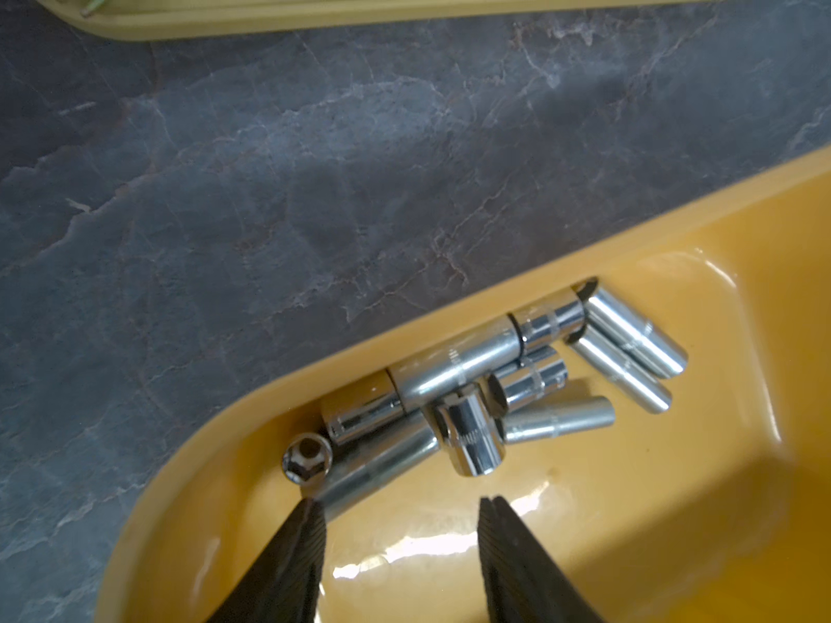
Along the direction of approach, how far does the long socket near (380, 463) lie ahead of the tips? No need to be exact.
In the gripper's forward direction, the gap from the tips to the long socket near (380, 463) measures 2 cm.
Robot, how far forward along the gripper's axis is the short socket near (472, 436) from your fingertips? No need to be exact.
Ignoring sideways offset, the short socket near (472, 436) is ahead of the fingertips along the tool axis by 3 cm.
Where does the short socket near (472, 436) sit, left or right, with respect to the gripper?
Relative to my fingers, the short socket near (472, 436) is on my right.
